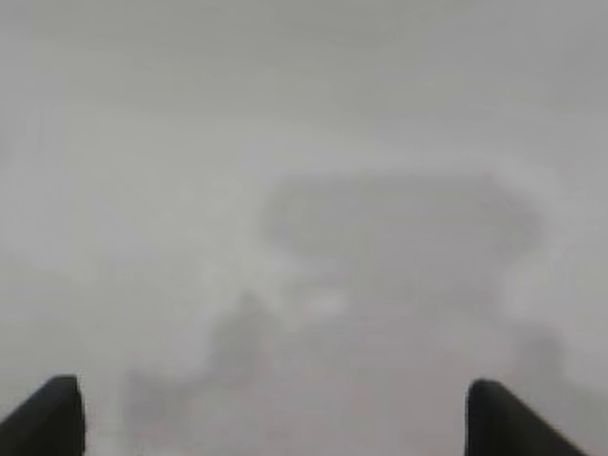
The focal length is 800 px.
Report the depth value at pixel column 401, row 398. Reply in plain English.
That's 0.263 m.
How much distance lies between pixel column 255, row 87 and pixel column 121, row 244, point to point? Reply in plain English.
That's roughly 0.073 m.
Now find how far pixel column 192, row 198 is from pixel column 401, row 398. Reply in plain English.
The distance is about 0.098 m.
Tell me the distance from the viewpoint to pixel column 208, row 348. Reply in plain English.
Somewhere near 0.273 m.
